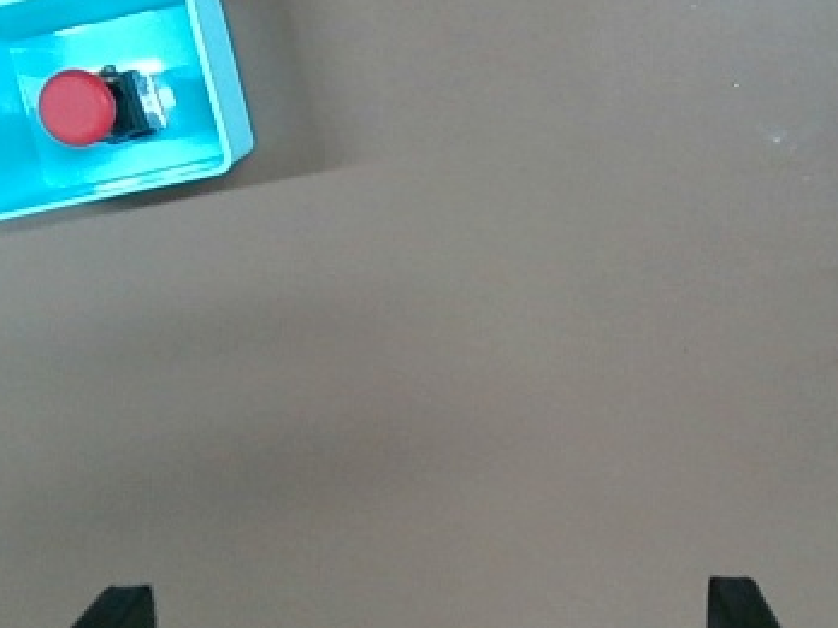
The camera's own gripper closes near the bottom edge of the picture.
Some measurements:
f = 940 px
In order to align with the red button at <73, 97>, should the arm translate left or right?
left
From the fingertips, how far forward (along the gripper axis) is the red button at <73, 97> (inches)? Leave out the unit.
12.3
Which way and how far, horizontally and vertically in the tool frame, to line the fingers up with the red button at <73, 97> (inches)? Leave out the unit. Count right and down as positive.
-8.0, -4.4
